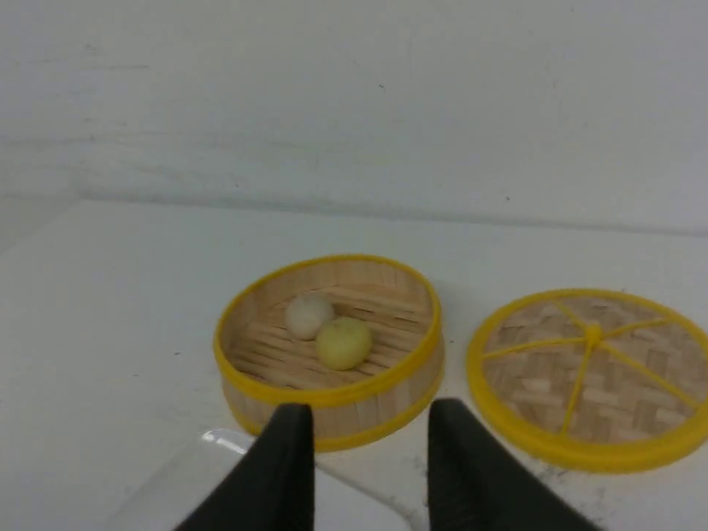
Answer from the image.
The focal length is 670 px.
**Question:** Say the depth of pixel x=83, y=310.
**Answer:** Roughly 32.8 inches.

**Question:** Say the depth of pixel x=40, y=93.
**Answer:** Roughly 41.0 inches.

**Question:** Say the depth of pixel x=147, y=147.
**Answer:** Roughly 40.3 inches.

**Question:** Say the depth of pixel x=625, y=227.
**Answer:** Roughly 31.9 inches.

**Question:** Say the depth of pixel x=641, y=441.
**Answer:** Roughly 20.8 inches.

**Question:** Say the depth of pixel x=439, y=378.
**Answer:** Roughly 24.8 inches.

